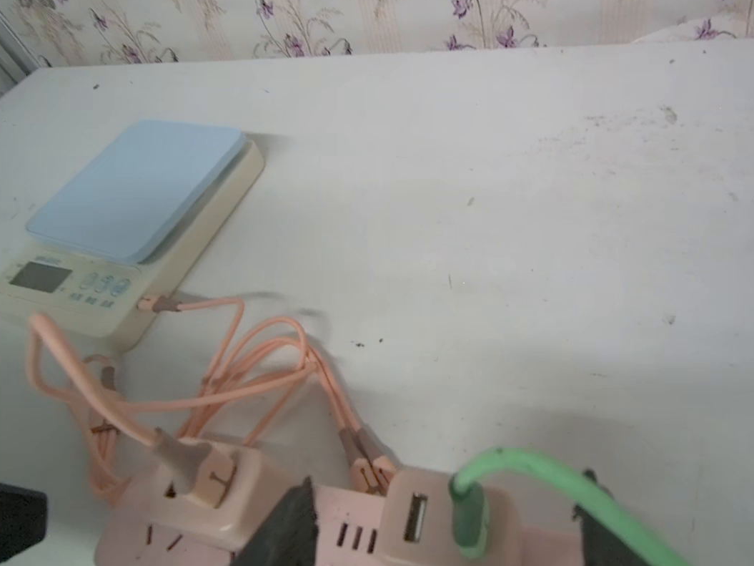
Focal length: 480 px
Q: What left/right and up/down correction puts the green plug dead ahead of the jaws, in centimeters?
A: Right by 0.7 cm; down by 2.8 cm.
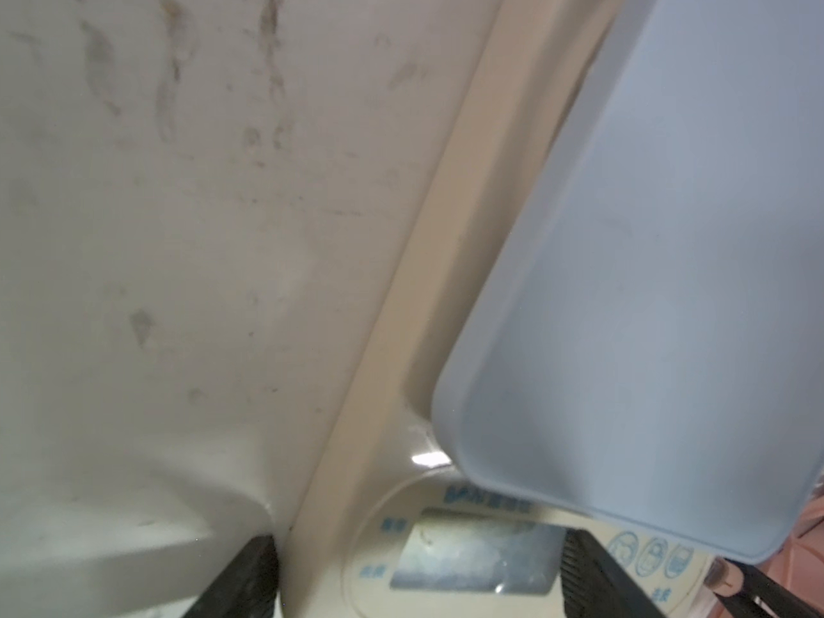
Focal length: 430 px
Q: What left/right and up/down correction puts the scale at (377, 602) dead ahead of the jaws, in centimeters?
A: Left by 1.0 cm; down by 0.5 cm.
